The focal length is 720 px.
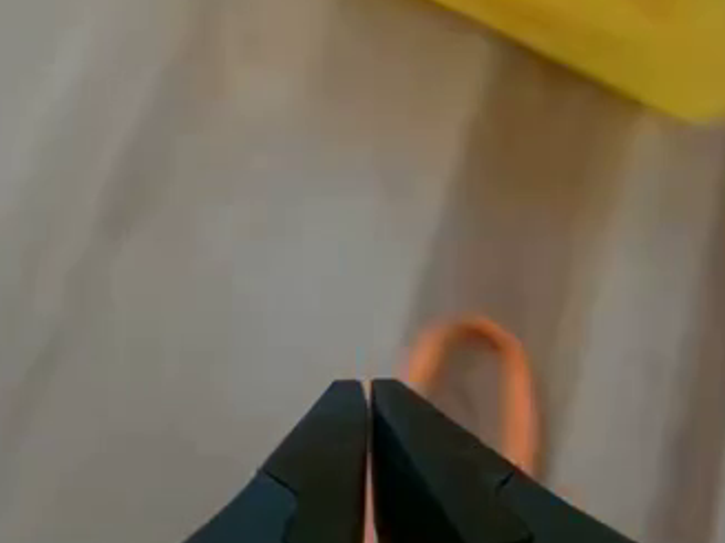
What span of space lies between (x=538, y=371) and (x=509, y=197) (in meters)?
0.043

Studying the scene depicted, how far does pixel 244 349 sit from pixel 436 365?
0.043 meters

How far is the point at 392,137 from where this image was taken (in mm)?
173

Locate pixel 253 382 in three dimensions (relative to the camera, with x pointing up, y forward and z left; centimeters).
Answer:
(-2.3, 14.8, 2.3)

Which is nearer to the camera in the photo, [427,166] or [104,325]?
[104,325]

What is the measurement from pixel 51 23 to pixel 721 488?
0.620 feet

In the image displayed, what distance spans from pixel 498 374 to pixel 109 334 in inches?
3.39

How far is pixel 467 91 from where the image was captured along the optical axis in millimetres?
183

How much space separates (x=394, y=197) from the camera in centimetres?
16.9

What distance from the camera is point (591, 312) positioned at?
0.177m

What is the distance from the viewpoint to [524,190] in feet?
0.593

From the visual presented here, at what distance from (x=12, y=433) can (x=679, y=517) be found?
5.83 inches

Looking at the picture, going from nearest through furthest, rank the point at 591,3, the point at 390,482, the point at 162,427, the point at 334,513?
the point at 334,513, the point at 390,482, the point at 162,427, the point at 591,3

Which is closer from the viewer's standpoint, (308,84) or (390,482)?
(390,482)

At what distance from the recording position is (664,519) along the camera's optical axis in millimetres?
169

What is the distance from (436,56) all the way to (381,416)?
0.389 ft

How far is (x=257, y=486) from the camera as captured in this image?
0.227 ft

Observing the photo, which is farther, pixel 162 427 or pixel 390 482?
pixel 162 427

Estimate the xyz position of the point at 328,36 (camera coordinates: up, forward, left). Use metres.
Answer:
(0.057, 0.175, 0.009)

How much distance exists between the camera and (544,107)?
18.9 cm

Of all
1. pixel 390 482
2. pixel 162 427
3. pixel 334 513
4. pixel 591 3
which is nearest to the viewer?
pixel 334 513

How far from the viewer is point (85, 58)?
155 mm

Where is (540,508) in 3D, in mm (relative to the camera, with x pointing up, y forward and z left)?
(-22, 67, -16)
